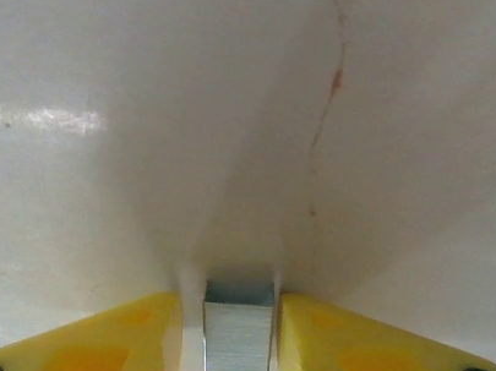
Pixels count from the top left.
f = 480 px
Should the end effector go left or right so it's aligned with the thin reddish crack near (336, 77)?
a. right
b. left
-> a
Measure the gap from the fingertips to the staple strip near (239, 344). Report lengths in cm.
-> 0.6 cm
